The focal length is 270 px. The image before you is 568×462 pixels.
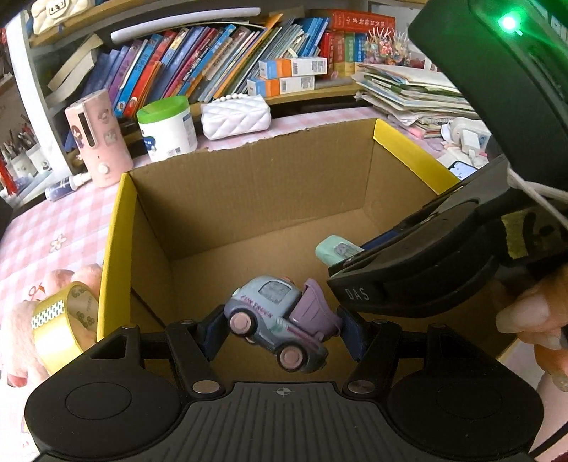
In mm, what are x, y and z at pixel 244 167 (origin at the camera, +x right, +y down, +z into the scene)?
(-36, -67, 222)

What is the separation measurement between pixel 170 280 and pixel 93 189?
1.017ft

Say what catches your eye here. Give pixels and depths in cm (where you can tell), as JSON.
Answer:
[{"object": "yellow tape roll", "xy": [60, 320]}, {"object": "open cardboard box", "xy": [117, 227], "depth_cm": 14.4}]

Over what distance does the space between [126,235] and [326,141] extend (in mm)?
186

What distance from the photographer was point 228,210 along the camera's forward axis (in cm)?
24.8

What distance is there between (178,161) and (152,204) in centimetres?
4.7

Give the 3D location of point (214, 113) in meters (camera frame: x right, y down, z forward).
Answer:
(-0.126, -0.236, 0.420)

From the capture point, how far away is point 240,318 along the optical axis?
120 mm

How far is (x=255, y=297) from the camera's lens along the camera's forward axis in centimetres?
12.7

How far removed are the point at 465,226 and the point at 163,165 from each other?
0.207m

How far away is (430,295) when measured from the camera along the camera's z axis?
0.077 m

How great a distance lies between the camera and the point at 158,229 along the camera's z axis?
23.1 cm

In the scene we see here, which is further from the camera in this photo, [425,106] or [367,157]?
[425,106]

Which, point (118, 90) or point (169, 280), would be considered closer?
point (169, 280)

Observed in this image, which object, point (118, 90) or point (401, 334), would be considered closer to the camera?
point (401, 334)

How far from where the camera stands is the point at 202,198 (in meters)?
0.227

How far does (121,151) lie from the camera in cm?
37.9

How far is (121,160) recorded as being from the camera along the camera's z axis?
38.2cm
